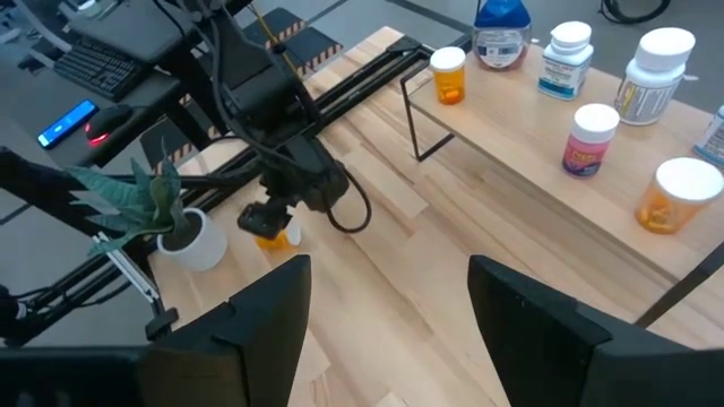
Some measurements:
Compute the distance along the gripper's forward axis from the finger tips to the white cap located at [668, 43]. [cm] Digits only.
29.0
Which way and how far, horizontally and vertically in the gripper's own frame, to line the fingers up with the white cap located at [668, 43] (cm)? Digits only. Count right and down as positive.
+28.9, -7.9
